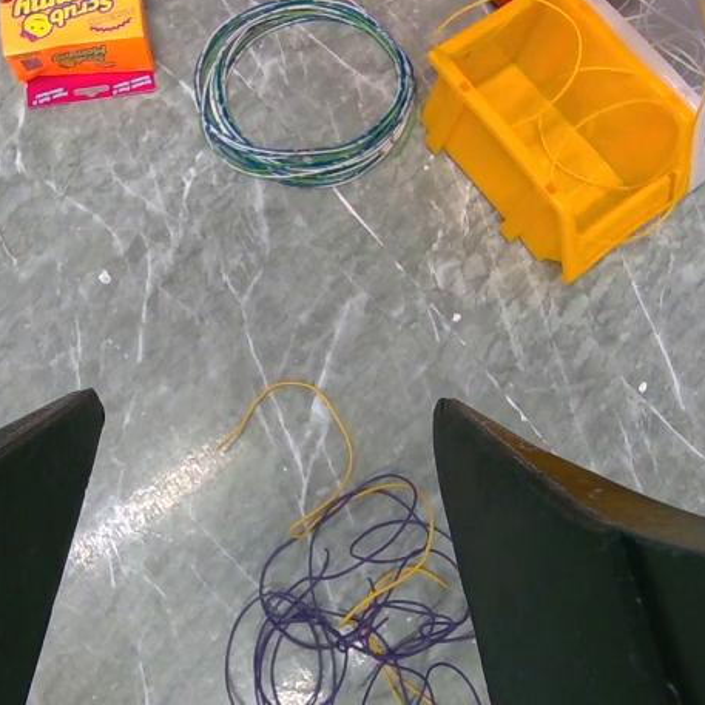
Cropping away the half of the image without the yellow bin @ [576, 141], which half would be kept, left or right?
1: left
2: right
2
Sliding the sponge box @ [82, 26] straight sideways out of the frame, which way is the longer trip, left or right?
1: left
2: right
2
